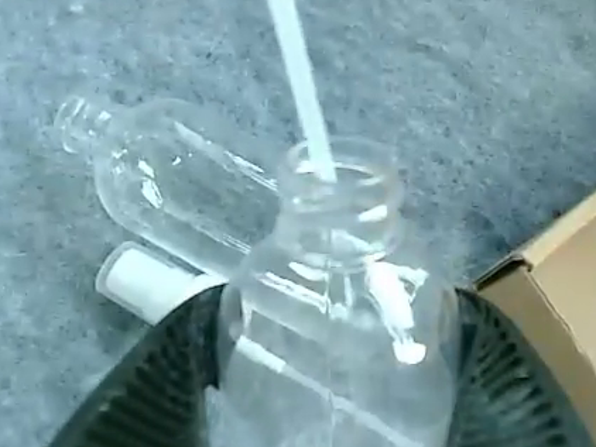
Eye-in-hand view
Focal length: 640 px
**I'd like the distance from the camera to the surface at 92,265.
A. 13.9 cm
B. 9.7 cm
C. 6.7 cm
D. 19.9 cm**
D

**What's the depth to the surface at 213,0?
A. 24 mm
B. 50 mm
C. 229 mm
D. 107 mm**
C

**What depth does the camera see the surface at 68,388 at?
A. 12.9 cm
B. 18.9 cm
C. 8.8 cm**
B

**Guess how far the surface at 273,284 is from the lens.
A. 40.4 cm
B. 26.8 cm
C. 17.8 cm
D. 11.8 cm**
D

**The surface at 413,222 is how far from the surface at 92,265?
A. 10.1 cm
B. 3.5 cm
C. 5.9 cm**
A

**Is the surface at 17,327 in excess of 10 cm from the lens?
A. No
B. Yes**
B

